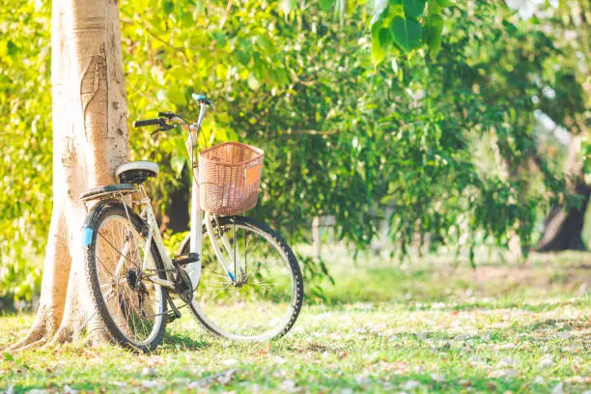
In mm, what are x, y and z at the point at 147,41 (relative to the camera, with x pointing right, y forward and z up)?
(-1466, 13742, 1542)

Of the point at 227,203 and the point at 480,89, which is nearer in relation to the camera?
the point at 227,203

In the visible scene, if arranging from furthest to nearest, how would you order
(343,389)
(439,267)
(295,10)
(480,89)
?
(439,267)
(480,89)
(295,10)
(343,389)

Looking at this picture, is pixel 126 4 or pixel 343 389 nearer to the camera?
pixel 343 389

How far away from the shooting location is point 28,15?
14.5 metres

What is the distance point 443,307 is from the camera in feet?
47.3

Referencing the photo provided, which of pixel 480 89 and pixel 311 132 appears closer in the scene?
pixel 311 132

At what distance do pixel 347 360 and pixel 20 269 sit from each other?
28.1ft

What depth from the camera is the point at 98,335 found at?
8.84 metres

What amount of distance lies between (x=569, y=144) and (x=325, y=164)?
80.1 ft

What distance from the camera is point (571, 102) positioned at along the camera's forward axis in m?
25.8

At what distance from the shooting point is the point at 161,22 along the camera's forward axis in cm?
1300

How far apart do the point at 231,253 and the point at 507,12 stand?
9097mm

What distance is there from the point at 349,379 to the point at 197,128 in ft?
9.18

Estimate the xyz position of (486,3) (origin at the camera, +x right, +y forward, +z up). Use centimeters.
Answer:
(228, 1659, 231)

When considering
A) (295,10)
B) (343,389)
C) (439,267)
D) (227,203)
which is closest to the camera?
(343,389)

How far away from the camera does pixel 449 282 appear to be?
93.2 ft

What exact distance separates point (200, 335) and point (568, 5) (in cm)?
1885

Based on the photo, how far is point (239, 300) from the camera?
58.1 feet

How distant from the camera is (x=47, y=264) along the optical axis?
31.5 feet

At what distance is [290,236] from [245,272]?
25.2 ft

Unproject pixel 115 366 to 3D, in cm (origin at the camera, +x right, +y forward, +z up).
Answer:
(-98, 760, -93)

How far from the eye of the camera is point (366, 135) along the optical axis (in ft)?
48.6
